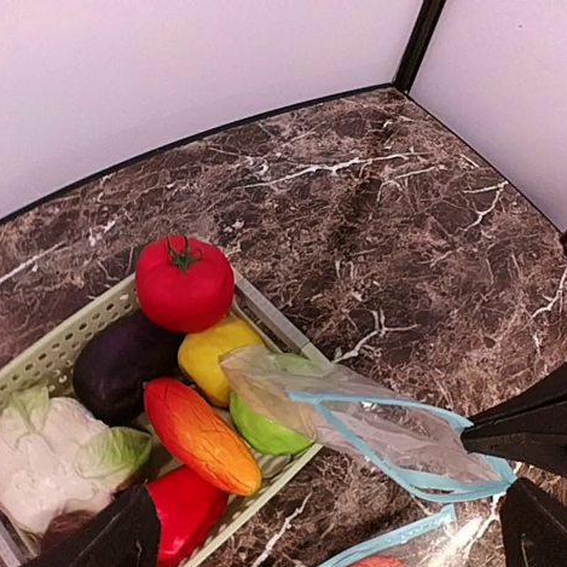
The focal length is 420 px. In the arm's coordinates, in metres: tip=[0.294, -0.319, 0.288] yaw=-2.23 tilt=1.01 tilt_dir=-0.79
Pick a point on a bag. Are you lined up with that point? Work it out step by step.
Bag: pixel (369, 423)
Where the gripper would land if lowered vertically: (262, 526)
Error right in the picture ~ 0.035 m
Error up in the picture ~ 0.045 m
Picture right, in the arm's axes = (cos(yaw), sin(yaw)) = (cos(-2.23), sin(-2.23)) = (-0.612, -0.790)
Picture up, in the arm's axes = (-sin(yaw), cos(yaw)) = (0.790, -0.612)
Move = error right * picture right + error up * picture up = 0.035 * (-0.612, -0.790) + 0.045 * (0.790, -0.612) = (0.014, -0.055) m
New position = tip + move = (0.294, -0.319) + (0.014, -0.055) = (0.308, -0.374) m
Distance to move = sqrt(0.014**2 + (-0.055)**2) = 0.057 m
Lined up (within 0.02 m)? 0.057 >= 0.02, so no
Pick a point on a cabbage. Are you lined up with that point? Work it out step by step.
Cabbage: pixel (50, 453)
Where the gripper would land if lowered vertically: (262, 526)
Error right in the picture ~ -0.167 m
Error up in the picture ~ 0.029 m
Picture right, in the arm's axes = (cos(yaw), sin(yaw)) = (cos(-2.23), sin(-2.23)) = (-0.612, -0.790)
Picture up, in the arm's axes = (-sin(yaw), cos(yaw)) = (0.790, -0.612)
Move = error right * picture right + error up * picture up = -0.167 * (-0.612, -0.790) + 0.029 * (0.790, -0.612) = (0.125, 0.114) m
New position = tip + move = (0.294, -0.319) + (0.125, 0.114) = (0.419, -0.205) m
Distance to move = sqrt(0.125**2 + 0.114**2) = 0.169 m
Lined up (within 0.02 m)? 0.169 >= 0.02, so no
